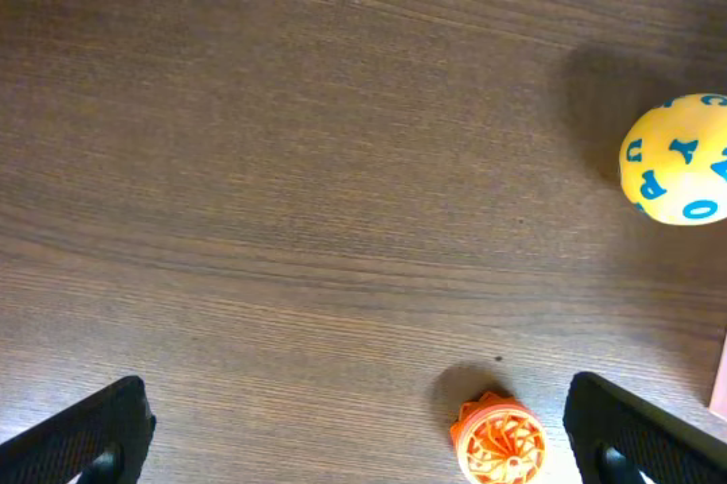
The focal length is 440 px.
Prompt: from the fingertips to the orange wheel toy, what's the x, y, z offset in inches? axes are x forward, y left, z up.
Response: (5.9, -3.1, -3.0)

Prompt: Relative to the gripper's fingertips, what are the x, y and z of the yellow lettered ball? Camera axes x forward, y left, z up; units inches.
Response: (4.1, -6.2, 2.9)

